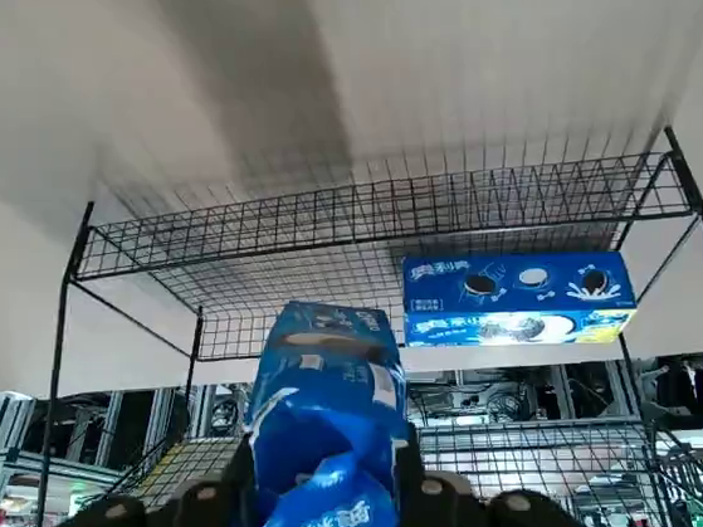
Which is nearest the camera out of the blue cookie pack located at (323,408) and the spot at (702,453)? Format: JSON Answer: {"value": "blue cookie pack located at (323,408)"}
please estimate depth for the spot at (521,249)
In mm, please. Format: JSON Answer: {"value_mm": 393}
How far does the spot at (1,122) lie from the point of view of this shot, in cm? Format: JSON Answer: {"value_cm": 30}
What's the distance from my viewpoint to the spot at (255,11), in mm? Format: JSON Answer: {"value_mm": 233}
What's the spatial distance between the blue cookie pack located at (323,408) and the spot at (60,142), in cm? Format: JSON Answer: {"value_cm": 27}
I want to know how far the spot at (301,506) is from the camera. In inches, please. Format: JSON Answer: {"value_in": 5}
